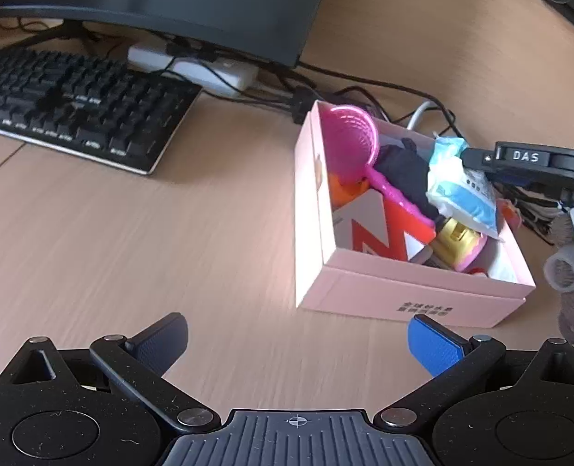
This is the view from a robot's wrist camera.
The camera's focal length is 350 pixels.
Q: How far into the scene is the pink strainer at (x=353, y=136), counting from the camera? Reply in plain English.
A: The depth of the pink strainer at (x=353, y=136) is 33.2 cm.
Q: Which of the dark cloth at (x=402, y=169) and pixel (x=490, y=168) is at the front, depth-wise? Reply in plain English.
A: Between the dark cloth at (x=402, y=169) and pixel (x=490, y=168), the one closer to the camera is pixel (x=490, y=168).
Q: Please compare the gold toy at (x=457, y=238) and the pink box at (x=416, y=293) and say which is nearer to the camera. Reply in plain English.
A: Looking at the gold toy at (x=457, y=238) and the pink box at (x=416, y=293), what sits nearer the lens is the pink box.
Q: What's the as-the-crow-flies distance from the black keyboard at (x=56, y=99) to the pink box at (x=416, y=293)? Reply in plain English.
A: distance from the black keyboard at (x=56, y=99) to the pink box at (x=416, y=293) is roughly 37.3 cm
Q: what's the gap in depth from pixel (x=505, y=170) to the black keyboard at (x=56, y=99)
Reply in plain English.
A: The offset in depth of the black keyboard at (x=56, y=99) relative to pixel (x=505, y=170) is 5.3 cm.
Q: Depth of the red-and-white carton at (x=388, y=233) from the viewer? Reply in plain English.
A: The red-and-white carton at (x=388, y=233) is at a depth of 26.1 cm.
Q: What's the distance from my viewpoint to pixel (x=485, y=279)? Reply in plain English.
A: The camera is separated from pixel (x=485, y=279) by 22.5 cm.
